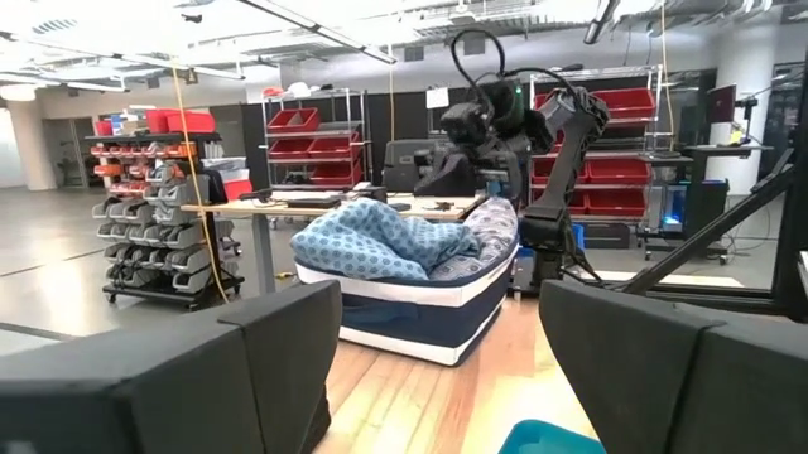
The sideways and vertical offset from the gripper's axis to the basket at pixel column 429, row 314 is 0.016 metres to the right and 0.209 metres down.
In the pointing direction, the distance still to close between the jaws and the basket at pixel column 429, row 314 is 0.334 metres.
